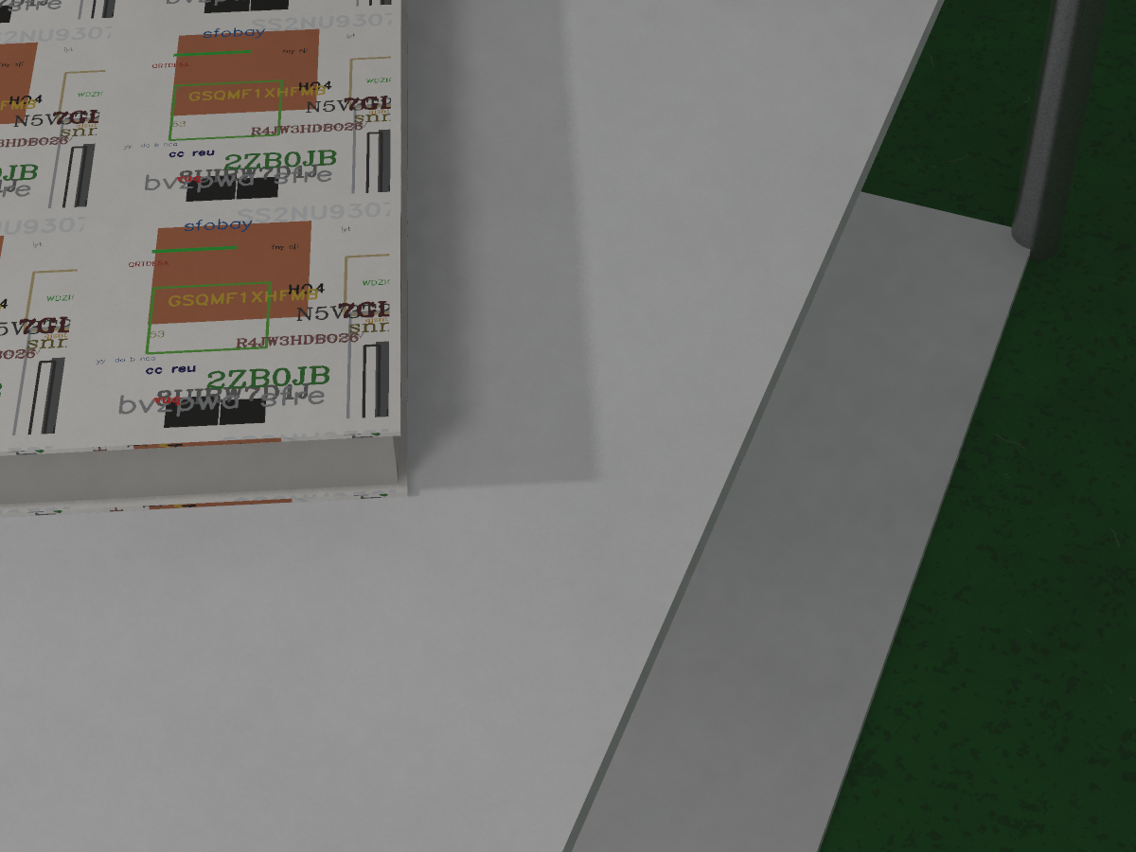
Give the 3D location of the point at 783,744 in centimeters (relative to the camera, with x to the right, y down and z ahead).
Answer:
(6.8, 10.1, 70.0)

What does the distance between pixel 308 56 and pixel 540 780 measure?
0.525ft

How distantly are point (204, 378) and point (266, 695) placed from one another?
0.057m

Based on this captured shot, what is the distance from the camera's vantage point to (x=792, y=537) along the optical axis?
756 millimetres

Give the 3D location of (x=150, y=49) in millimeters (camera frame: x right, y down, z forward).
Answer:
(-80, -72, 427)

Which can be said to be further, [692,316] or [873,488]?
[873,488]

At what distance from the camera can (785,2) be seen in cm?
45.9

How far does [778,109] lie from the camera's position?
43.6 cm

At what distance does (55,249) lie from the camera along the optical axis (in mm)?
390

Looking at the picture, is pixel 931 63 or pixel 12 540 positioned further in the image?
pixel 931 63

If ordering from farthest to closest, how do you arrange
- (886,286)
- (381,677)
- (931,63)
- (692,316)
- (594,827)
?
1. (931,63)
2. (886,286)
3. (594,827)
4. (692,316)
5. (381,677)

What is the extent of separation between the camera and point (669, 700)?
0.712 m

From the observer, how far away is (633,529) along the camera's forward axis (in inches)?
14.42

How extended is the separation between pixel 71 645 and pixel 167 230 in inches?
3.17

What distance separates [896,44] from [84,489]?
18.9cm

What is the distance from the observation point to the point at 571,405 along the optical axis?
1.263 feet

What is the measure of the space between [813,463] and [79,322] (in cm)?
43.5

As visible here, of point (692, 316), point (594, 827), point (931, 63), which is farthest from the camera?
point (931, 63)

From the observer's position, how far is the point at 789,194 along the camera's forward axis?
0.420m

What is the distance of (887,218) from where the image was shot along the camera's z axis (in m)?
0.860

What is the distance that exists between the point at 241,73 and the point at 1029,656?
0.399 m

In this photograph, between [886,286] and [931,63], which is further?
[931,63]

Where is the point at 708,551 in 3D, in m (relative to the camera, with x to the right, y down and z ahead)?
(0.048, 0.043, 0.752)
